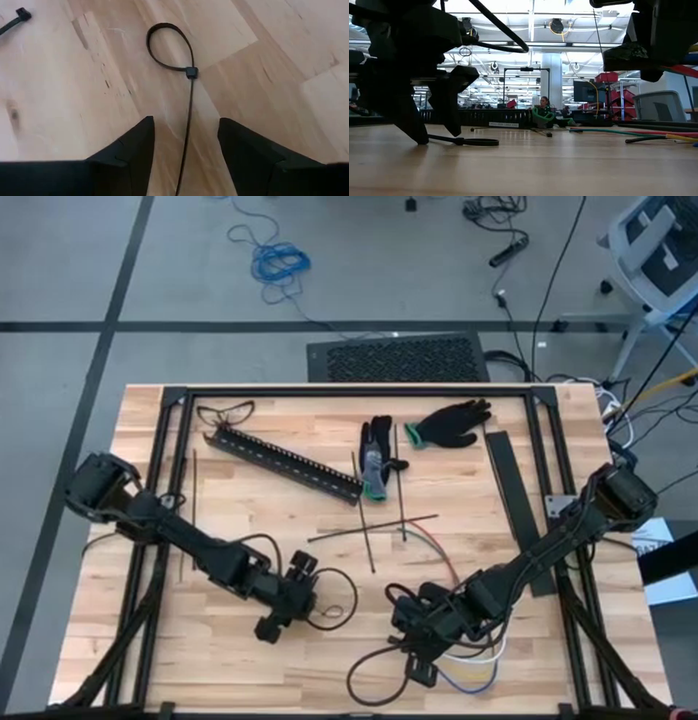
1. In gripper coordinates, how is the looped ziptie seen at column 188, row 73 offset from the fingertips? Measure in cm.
0.2 cm left, 3.2 cm up and 0.1 cm forward.
